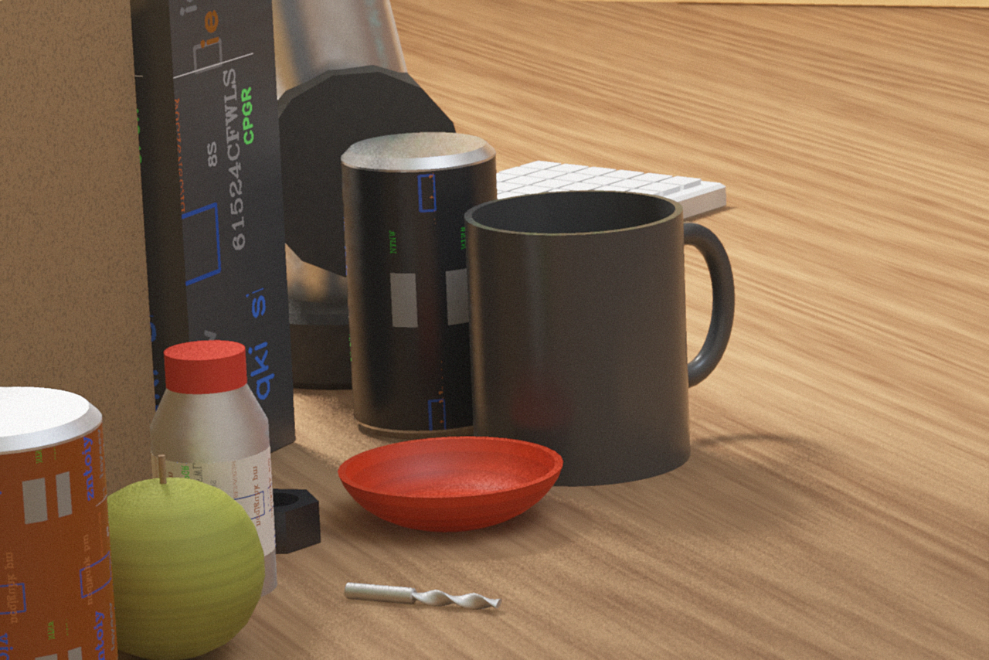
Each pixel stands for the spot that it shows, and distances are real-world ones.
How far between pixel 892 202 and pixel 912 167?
95 mm

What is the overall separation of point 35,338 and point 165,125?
124mm

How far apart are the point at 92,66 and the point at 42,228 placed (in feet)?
0.24

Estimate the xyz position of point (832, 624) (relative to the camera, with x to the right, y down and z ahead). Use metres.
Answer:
(0.121, 0.105, 1.386)

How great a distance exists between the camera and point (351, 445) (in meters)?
1.65

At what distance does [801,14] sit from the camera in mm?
2731

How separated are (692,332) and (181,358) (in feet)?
1.47

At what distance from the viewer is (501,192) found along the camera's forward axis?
207.9 cm

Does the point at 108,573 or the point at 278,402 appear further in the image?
the point at 278,402

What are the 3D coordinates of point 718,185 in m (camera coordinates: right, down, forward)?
(0.120, -0.077, 2.090)

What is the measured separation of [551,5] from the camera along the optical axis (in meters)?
2.82

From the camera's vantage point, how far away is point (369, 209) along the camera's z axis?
5.364ft

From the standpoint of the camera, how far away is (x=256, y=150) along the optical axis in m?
1.61

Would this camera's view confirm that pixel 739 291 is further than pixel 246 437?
Yes

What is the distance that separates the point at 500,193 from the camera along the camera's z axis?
6.818 feet

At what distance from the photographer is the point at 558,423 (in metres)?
1.57

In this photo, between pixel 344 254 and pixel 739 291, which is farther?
pixel 739 291
